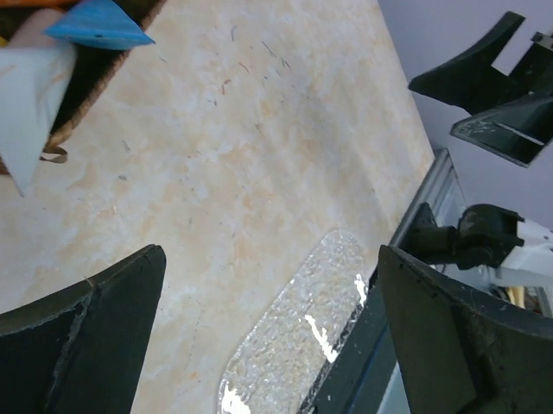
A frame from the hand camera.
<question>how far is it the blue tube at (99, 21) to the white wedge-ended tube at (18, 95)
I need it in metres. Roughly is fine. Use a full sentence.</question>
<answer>A string stretched from the blue tube at (99, 21) to the white wedge-ended tube at (18, 95) would measure 0.07 m.</answer>
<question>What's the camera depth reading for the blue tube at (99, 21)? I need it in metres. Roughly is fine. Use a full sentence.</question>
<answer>The blue tube at (99, 21) is at a depth of 0.18 m.</answer>
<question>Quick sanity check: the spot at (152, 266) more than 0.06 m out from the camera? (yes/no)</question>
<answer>yes</answer>
